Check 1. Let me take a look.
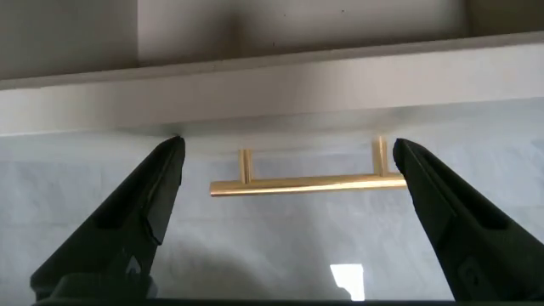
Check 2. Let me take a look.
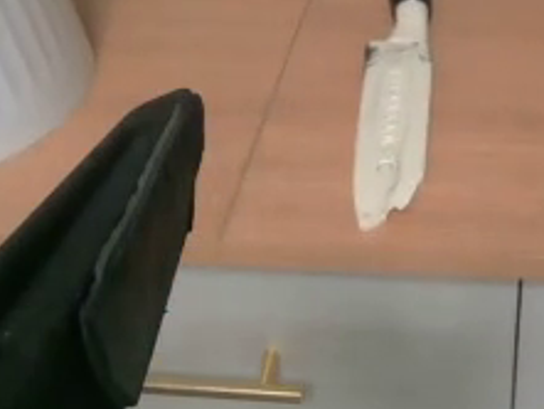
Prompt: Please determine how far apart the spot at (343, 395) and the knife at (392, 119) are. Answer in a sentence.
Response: The straight-line distance between the spot at (343, 395) and the knife at (392, 119) is 21.8 centimetres.

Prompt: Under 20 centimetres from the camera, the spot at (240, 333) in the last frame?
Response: No.

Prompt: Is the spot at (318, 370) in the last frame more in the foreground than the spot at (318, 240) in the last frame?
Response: No.

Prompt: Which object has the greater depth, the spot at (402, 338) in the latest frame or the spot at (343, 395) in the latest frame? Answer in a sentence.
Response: Of the pair the spot at (402, 338) in the latest frame and the spot at (343, 395) in the latest frame, the one farther out is the spot at (343, 395) in the latest frame.

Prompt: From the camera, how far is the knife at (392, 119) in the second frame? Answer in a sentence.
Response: The depth of the knife at (392, 119) in the second frame is 45.7 centimetres.

